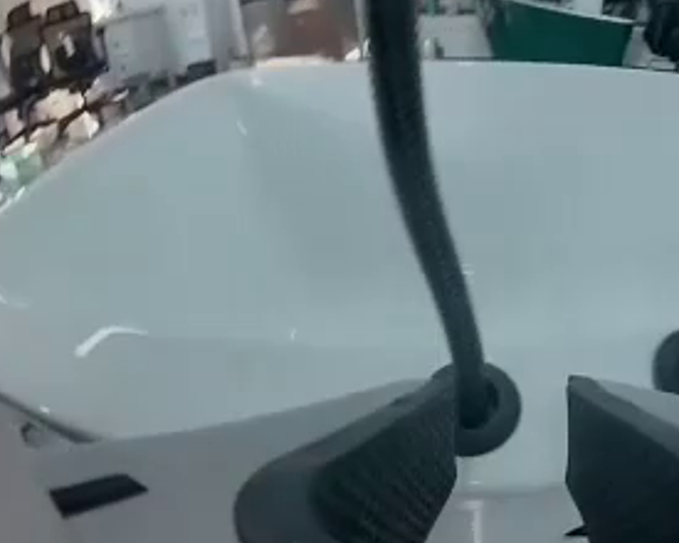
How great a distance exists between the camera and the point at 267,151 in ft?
2.616

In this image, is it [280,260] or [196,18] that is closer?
[280,260]

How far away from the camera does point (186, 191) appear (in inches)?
27.49

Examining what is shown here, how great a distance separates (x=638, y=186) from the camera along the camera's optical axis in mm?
582

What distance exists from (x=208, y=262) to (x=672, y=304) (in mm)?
936

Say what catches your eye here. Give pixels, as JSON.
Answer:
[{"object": "black hose", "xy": [393, 58]}, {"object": "black ring", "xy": [480, 413]}]

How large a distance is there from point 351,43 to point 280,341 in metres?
2.762

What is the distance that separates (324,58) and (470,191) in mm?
2485

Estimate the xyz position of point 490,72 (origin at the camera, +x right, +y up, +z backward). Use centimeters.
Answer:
(27.1, 39.5, -62.8)

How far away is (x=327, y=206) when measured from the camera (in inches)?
32.27

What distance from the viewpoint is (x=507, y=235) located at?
2.374 ft

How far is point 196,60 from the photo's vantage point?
319.5cm

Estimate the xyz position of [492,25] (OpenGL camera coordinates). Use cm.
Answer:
(94.6, 174.3, -212.5)

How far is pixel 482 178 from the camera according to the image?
704 mm

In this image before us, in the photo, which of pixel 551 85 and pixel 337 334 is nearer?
pixel 551 85

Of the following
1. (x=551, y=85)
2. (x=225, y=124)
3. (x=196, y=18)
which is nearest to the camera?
(x=551, y=85)

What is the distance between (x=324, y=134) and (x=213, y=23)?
3086 mm

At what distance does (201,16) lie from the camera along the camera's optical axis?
2.944m
